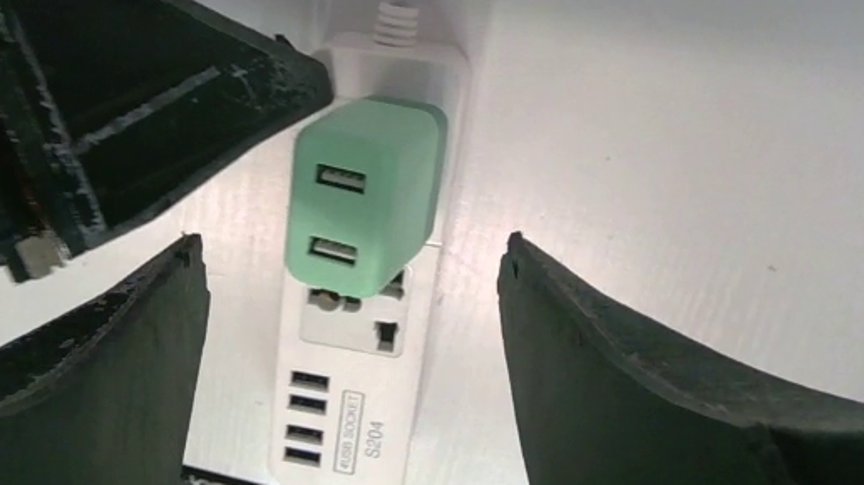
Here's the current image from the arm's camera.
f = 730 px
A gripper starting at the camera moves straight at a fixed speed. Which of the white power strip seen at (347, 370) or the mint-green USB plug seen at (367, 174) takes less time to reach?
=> The mint-green USB plug
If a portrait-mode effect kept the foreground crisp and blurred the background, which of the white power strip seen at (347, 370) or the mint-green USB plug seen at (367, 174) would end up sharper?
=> The mint-green USB plug
